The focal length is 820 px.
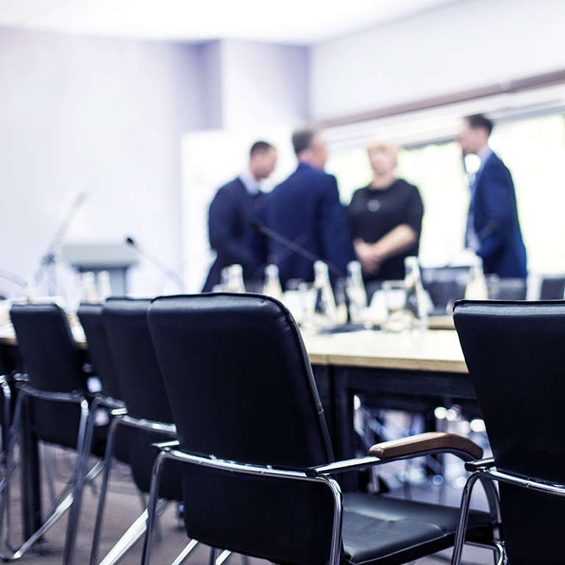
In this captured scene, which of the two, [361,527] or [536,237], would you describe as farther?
[536,237]

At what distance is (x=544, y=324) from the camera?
116 cm

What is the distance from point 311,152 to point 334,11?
2171 millimetres

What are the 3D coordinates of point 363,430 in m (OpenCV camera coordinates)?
(0.39, 0.71, 3.91)

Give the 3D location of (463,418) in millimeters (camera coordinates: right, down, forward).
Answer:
(846, 636, 3830)

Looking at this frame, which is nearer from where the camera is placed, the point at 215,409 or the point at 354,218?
the point at 215,409

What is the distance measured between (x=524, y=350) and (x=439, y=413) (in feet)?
10.4

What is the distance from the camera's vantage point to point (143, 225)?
298 inches

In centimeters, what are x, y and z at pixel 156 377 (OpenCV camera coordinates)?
(-31, 24, 202)

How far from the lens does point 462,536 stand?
1.47m

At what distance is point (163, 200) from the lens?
7.71m

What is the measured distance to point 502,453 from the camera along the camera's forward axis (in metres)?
1.35

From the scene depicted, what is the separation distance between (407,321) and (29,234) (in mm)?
5033

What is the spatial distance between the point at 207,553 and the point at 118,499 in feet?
3.25

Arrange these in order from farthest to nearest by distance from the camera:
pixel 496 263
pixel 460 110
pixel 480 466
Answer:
pixel 460 110, pixel 496 263, pixel 480 466

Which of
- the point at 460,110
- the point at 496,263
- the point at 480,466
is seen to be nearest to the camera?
the point at 480,466

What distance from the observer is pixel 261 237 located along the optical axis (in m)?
6.03

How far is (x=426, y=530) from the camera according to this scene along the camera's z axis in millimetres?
1615

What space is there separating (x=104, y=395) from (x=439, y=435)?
4.16ft

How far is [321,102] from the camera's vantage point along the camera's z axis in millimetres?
7883

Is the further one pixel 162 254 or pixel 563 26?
pixel 162 254

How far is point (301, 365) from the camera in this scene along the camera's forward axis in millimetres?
1431

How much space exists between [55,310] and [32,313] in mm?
122
